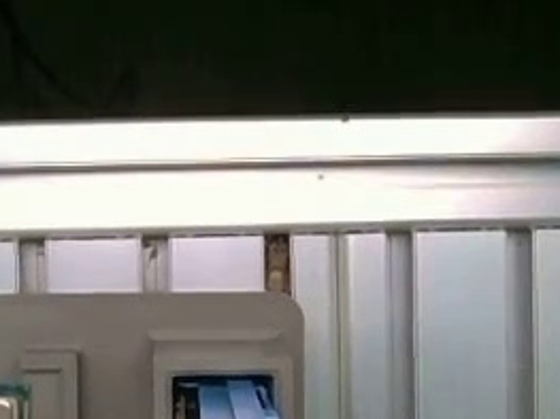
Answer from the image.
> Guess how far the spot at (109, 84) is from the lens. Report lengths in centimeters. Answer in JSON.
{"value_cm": 109.3}
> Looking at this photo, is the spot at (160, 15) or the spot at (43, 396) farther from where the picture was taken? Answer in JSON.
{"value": "spot at (160, 15)"}
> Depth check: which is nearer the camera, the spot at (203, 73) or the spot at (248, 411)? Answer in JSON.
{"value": "spot at (248, 411)"}
